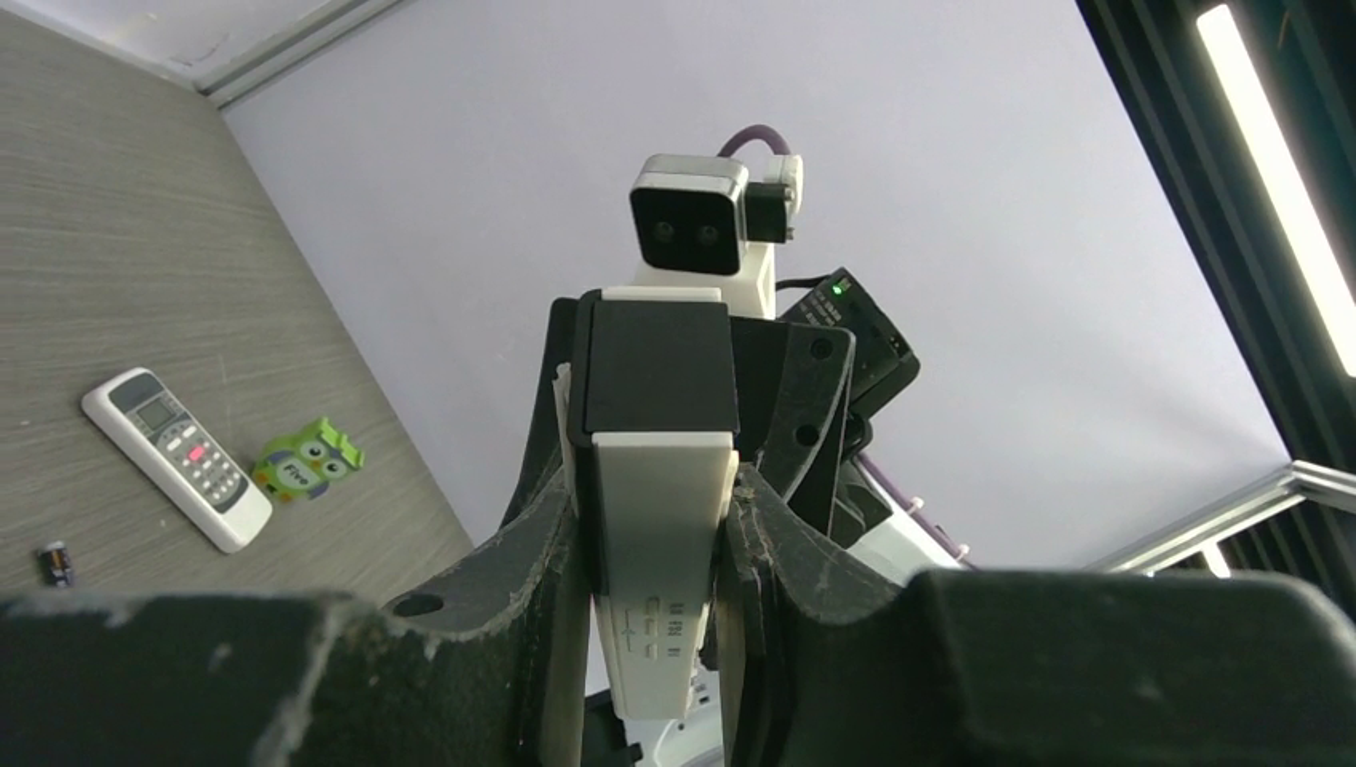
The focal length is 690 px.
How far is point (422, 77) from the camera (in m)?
0.80
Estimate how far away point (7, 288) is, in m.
0.41
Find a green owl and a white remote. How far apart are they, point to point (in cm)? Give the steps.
Green owl: pixel (312, 456), depth ≈ 52.7 cm
White remote: pixel (133, 408), depth ≈ 43.2 cm
Gap across the image ≈ 7.5 cm
Depth gap = 52.7 - 43.2 = 9.5 cm
Total distance = sqrt(gap across the image^2 + depth gap^2) = sqrt(7.5^2 + 9.5^2) = 12.1 cm
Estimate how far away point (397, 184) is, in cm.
81.4
